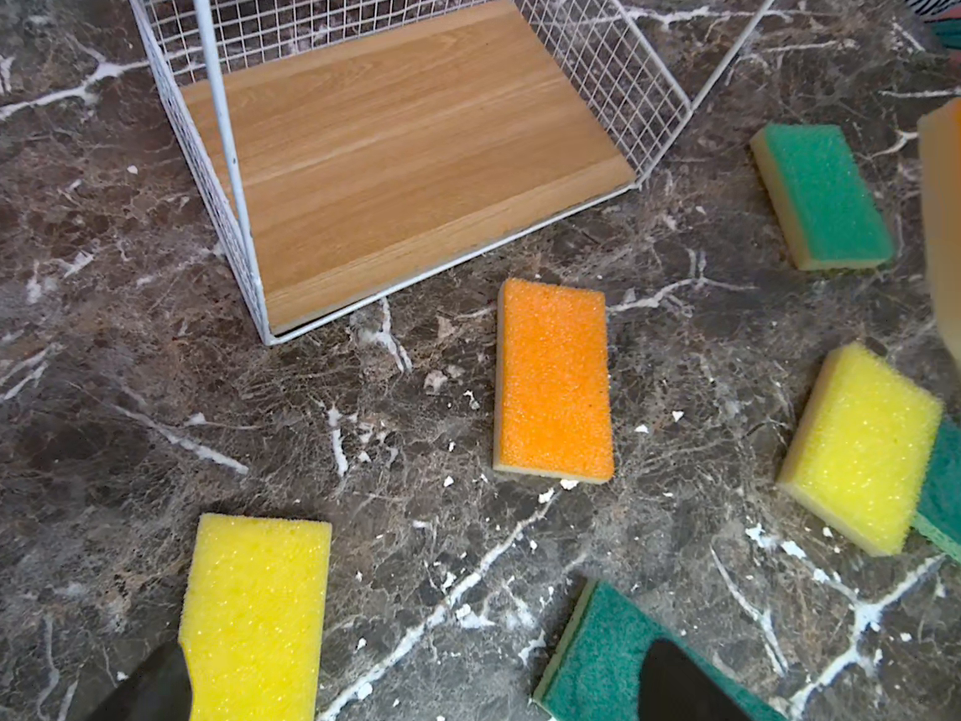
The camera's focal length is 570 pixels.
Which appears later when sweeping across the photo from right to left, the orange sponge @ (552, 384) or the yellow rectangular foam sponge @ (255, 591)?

the yellow rectangular foam sponge

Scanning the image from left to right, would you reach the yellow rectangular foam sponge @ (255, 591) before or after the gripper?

before

